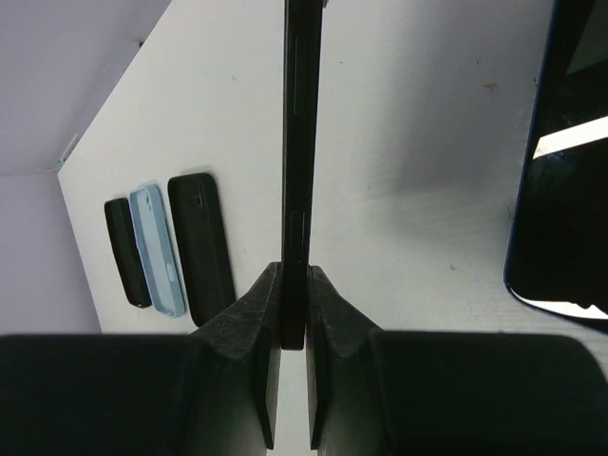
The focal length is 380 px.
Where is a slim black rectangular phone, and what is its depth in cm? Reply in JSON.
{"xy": [117, 209], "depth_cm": 48.1}
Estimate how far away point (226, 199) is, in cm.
30.5
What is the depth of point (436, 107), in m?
0.163
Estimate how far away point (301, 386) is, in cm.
28.2
